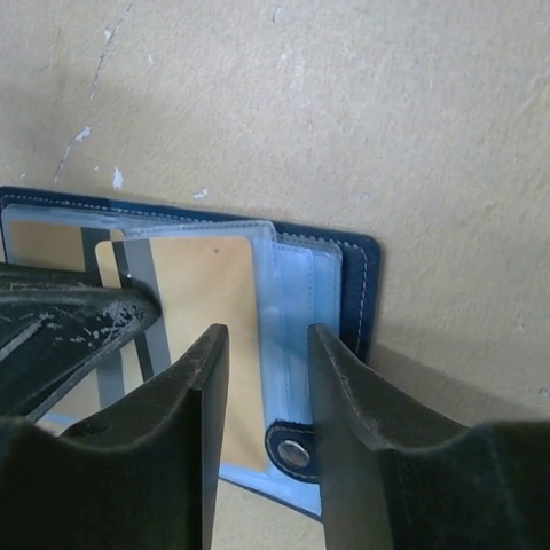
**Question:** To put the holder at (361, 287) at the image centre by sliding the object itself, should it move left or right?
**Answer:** Left.

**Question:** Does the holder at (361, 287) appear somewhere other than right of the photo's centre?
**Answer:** No.

